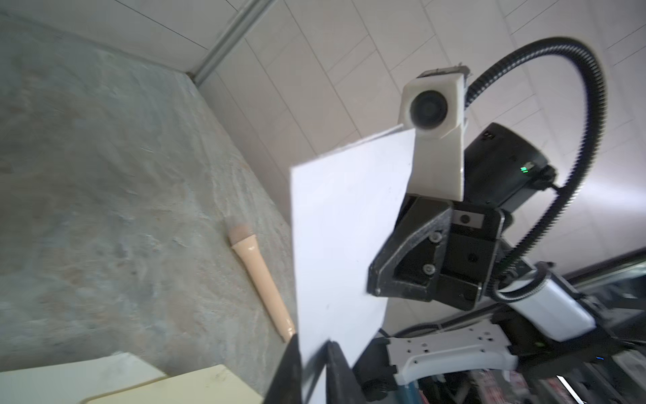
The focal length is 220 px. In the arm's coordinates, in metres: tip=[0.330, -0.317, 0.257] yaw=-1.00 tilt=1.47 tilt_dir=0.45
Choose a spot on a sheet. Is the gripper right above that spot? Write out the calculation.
Sheet: pixel (342, 227)
Going straight down, the gripper lands: below the picture
Offset right in the picture ≈ -0.033 m
Offset up in the picture ≈ 0.010 m
Picture right, in the arm's axes = (cos(yaw), sin(yaw)) = (cos(-1.00), sin(-1.00)) = (0.540, -0.841)
Picture up, in the arm's axes = (-sin(yaw), cos(yaw)) = (0.841, 0.540)
Move = offset right × picture right + offset up × picture up = -0.033 × (0.540, -0.841) + 0.010 × (0.841, 0.540) = (-0.009, 0.033) m
Goal = tip + move = (0.330, -0.317) + (-0.009, 0.033) = (0.321, -0.284) m
Length of the move = √((-0.009)² + 0.033²) = 0.034 m
Lined up (within 0.02 m)? 0.034 ≥ 0.02, so no
